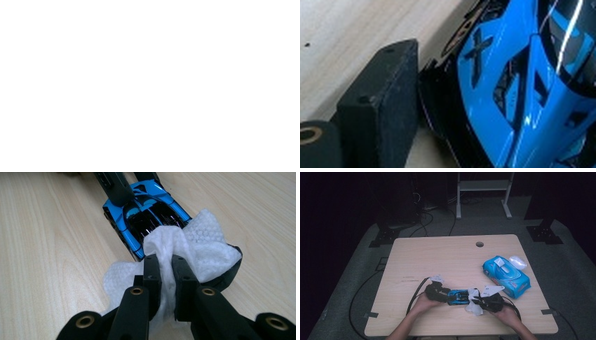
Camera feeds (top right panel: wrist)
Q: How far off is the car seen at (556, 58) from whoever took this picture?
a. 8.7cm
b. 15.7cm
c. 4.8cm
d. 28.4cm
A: a.
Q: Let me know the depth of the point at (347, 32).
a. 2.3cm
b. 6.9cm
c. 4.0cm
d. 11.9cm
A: d.
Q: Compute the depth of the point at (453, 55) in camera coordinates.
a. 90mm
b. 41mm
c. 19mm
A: a.
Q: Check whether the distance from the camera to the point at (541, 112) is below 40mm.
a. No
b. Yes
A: a.
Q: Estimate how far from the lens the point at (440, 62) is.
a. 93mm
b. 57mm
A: a.
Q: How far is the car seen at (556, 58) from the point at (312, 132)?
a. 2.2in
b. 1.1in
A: a.
